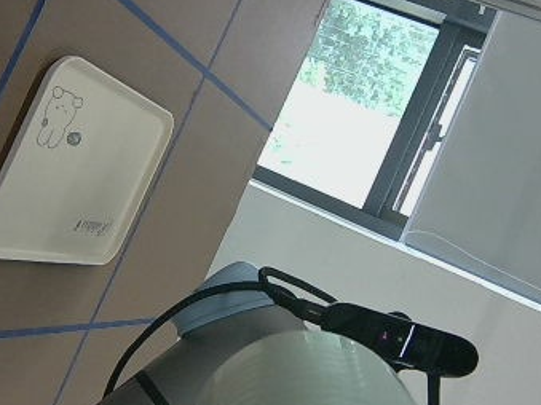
which nearer the spot at column 91, row 182 or the spot at column 147, row 222: the spot at column 91, row 182
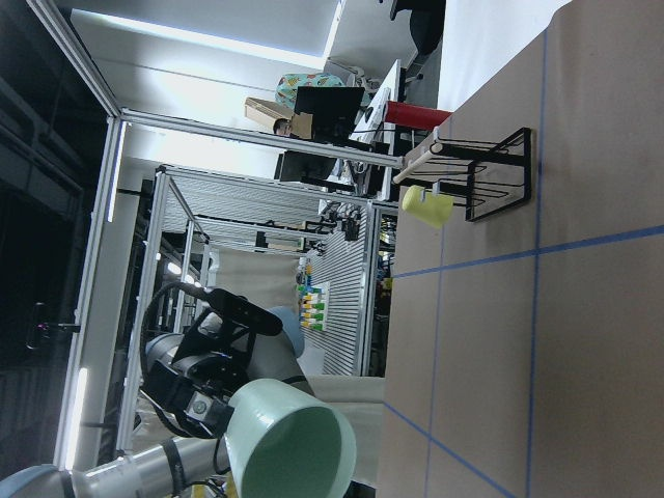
which nearer the spot at column 586, row 379 or the spot at column 548, row 115: the spot at column 586, row 379
